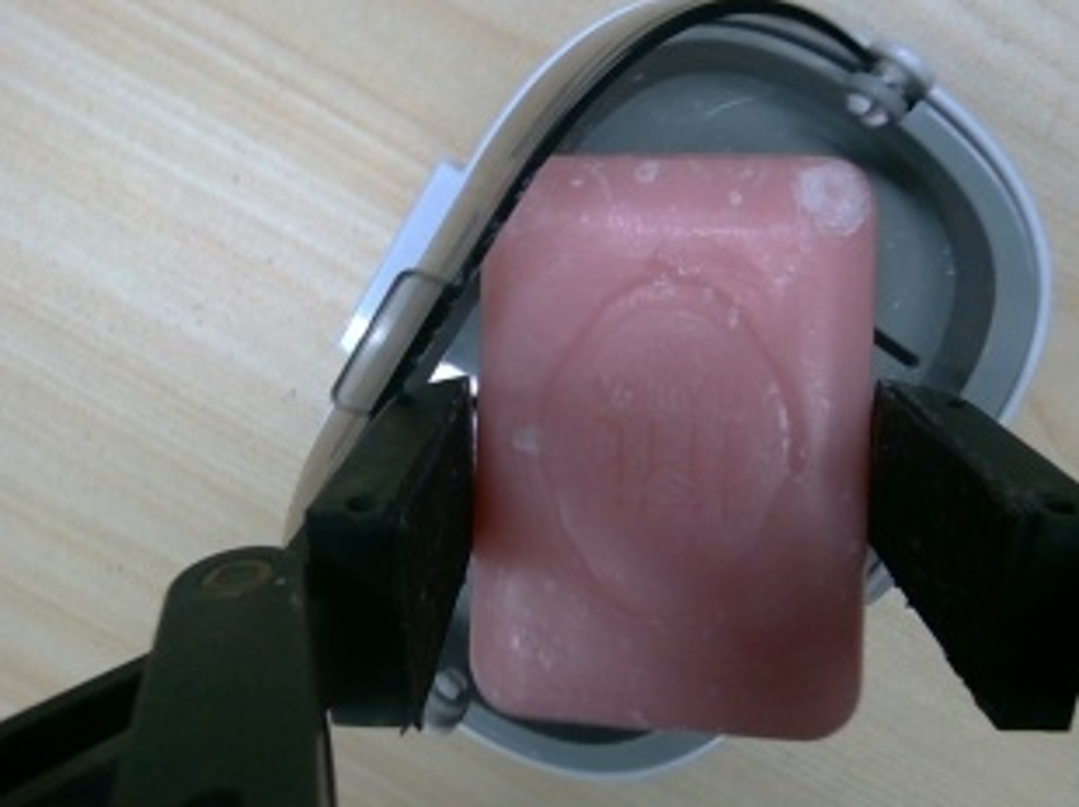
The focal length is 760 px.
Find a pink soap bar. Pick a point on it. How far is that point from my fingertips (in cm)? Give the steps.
Where the fingertips would meet: at (664, 433), depth ≈ 11.2 cm
Pink soap bar: at (673, 398), depth ≈ 9.0 cm
Forward = object depth − fingertip depth = 9.0 − 11.2 = -2.2 cm
Right of the fingertips ≈ -0.1 cm
Down from the fingertips ≈ -0.5 cm
Distance = √(forward² + right² + down²) = √((-2.2)² + (-0.1)² + (-0.5)²) = 2.3 cm
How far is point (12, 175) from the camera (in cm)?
16.1
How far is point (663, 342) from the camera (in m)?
0.09
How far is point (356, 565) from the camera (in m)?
0.07
